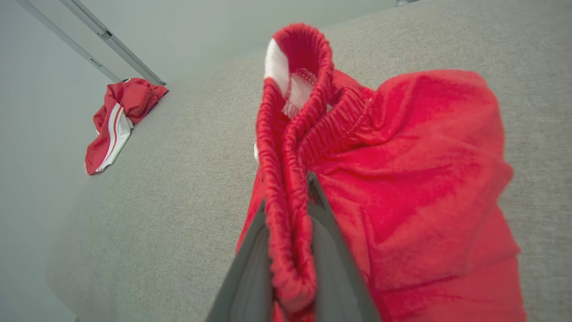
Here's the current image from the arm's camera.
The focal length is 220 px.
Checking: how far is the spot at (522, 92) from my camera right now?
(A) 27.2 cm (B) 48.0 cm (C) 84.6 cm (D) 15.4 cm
D
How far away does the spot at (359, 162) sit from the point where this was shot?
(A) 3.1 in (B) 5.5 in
B
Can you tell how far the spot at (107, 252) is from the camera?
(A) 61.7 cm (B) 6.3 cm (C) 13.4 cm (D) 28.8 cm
D
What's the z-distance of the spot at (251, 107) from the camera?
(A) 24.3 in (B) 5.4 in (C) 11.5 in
C
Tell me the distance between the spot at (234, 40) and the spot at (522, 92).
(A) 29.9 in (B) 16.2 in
A
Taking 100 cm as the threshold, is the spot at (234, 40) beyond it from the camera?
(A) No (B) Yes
A
